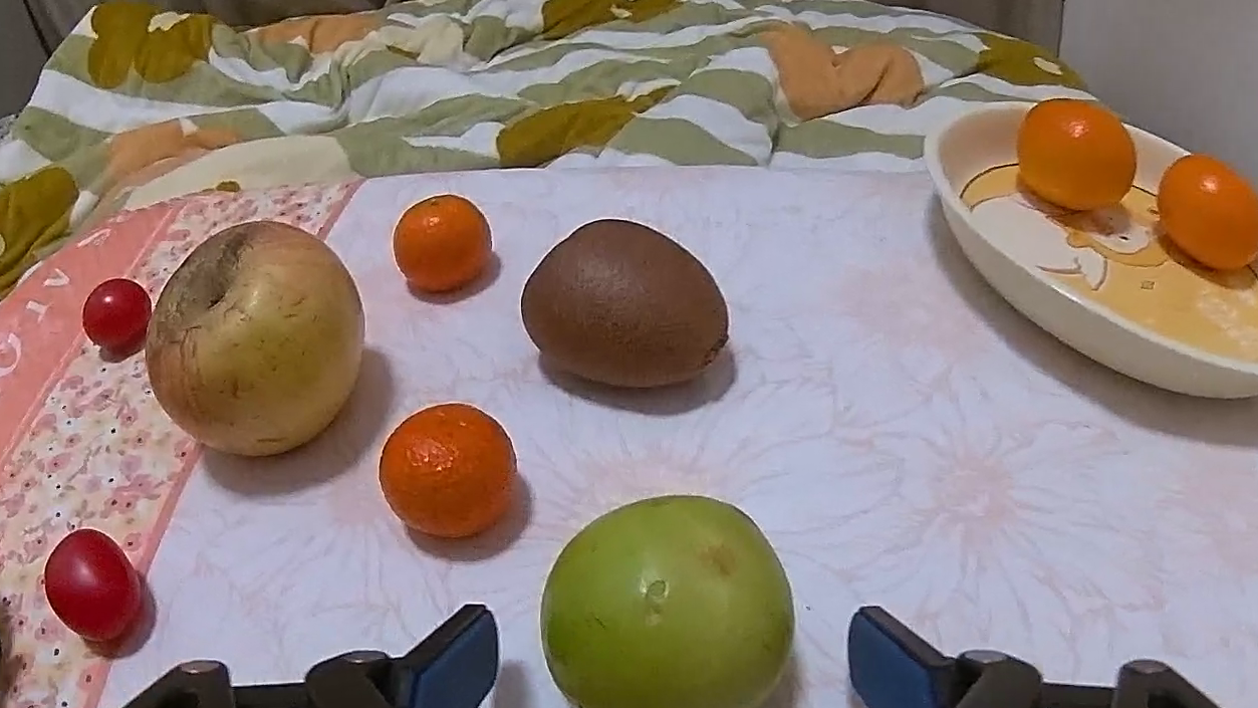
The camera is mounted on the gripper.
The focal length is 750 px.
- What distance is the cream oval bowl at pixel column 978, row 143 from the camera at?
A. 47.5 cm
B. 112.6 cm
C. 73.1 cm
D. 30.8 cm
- D
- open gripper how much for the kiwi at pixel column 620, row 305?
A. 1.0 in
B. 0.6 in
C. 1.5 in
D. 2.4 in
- D
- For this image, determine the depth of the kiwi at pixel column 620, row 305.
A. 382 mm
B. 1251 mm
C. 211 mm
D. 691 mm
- C
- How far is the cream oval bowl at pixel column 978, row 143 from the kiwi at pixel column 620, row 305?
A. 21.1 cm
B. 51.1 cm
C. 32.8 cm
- A
